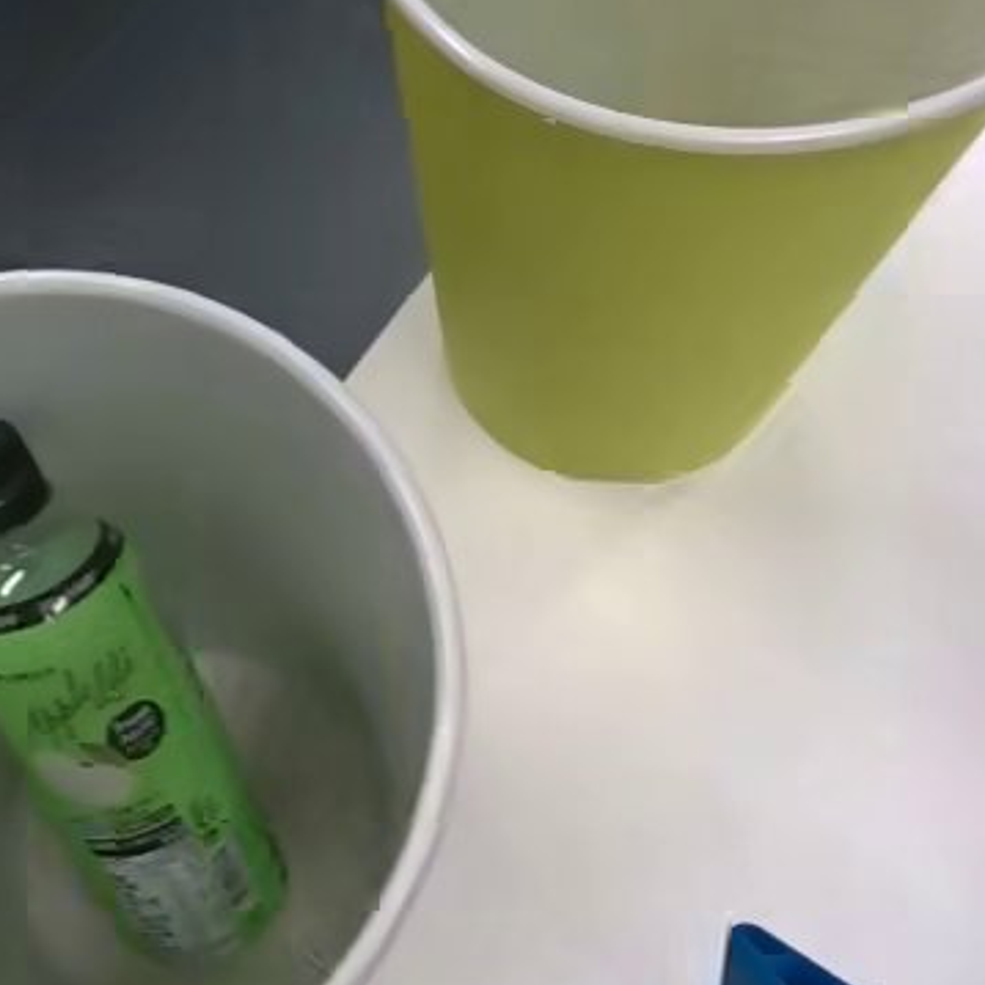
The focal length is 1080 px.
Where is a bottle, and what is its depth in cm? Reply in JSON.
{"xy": [108, 730], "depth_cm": 31.7}
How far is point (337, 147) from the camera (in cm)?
145.4
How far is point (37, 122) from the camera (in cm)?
150.9
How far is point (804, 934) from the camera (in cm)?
41.5
